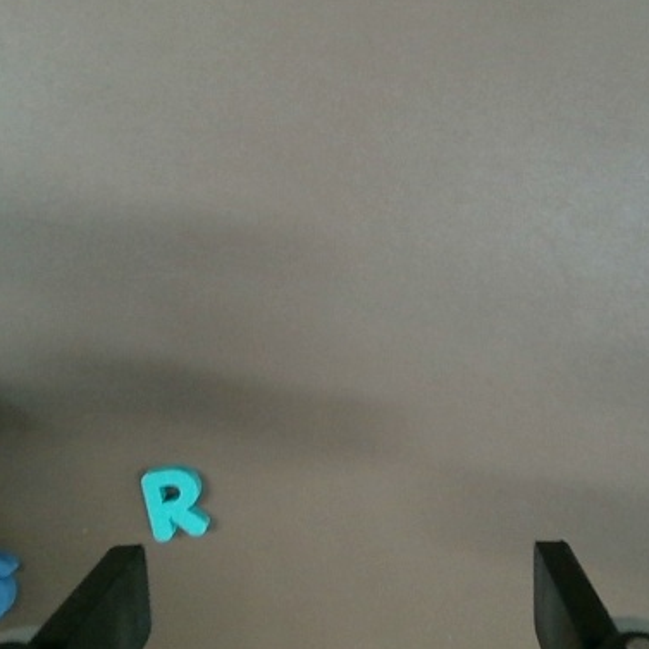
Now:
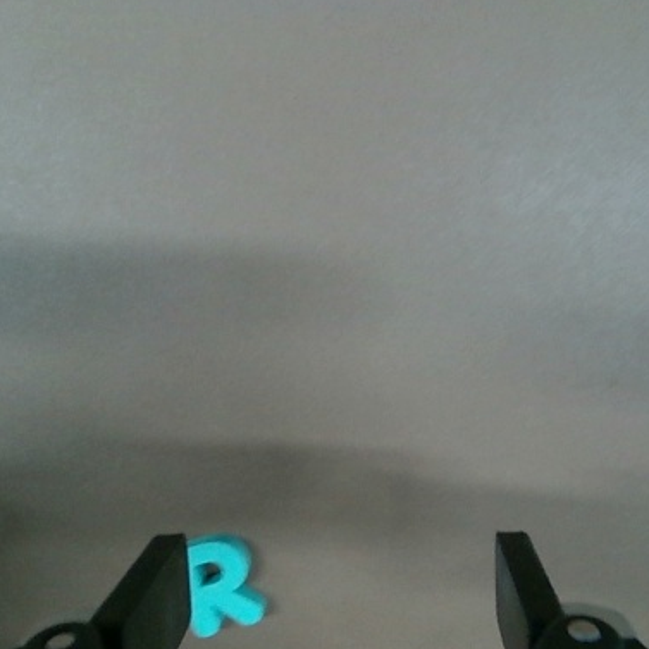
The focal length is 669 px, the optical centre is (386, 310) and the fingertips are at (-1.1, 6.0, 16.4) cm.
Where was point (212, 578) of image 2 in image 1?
[172, 497]
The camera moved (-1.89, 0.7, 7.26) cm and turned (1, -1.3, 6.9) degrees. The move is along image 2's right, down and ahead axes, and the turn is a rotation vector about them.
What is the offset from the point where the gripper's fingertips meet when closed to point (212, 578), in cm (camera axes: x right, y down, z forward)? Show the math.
Same point in image 1: (172, 497)
Lens distortion: small
With the camera's turn undone = (172, 497) rotated by (-1, 1.3, -6.9) degrees = (212, 532)
Parallax in y = 532 - 578 = -46 px
Pixels from centre = 532 - 310 = 222 px
Depth = (focal length · move down - pixels from centre · move ahead) / parallax = (669 · 0.7 - 222 · 7.26) / (-46) = (468.3 - 1611.72) / (-46) = -1143.42 / (-46) = 24.9 cm
Right of the camera = (x - centre x) · depth / focal length = (212 - 386) · 24.9 / 669 = -6.5 cm
Down from the camera = (y - centre y) · depth / focal length = (578 - 310) · 24.9 / 669 = 10.0 cm
Offset = (right, down, depth) - fingertips = (-6.5, 10.0, 24.9) - (-1.1, 6.0, 16.4) = (-5.4, 4.0, 8.5) cm
Between the fingers? no
